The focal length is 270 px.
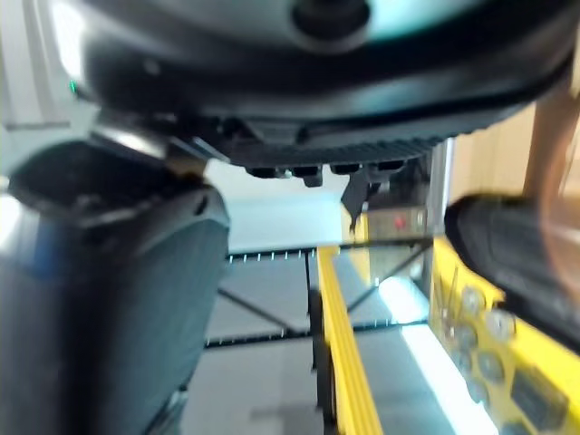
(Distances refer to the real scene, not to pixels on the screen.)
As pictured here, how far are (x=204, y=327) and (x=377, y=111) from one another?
0.072m

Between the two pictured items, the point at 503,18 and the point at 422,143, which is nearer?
the point at 503,18

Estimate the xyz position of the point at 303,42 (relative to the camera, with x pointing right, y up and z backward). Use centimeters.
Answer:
(0.1, 3.0, -4.6)

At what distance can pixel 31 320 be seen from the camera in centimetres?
4.2

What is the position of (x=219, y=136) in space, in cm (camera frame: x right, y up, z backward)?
(-1.7, 1.9, -6.0)

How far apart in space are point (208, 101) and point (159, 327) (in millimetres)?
49

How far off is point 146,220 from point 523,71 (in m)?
0.076

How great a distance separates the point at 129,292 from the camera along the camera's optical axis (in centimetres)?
5.2

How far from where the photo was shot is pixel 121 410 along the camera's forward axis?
0.060m

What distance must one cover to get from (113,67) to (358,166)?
2.87 inches

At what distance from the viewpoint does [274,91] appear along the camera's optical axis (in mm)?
52

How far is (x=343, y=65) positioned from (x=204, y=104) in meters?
0.028

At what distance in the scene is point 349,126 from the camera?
0.060 m

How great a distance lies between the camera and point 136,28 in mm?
43

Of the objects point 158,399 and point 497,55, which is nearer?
point 497,55

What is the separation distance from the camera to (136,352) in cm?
5.7

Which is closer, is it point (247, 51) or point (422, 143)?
point (247, 51)

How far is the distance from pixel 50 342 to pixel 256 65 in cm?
5.8

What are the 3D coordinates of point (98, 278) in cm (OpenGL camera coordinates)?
(-3.4, -0.9, -4.6)

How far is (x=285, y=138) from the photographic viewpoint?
2.46 inches

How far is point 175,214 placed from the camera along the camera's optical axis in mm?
55
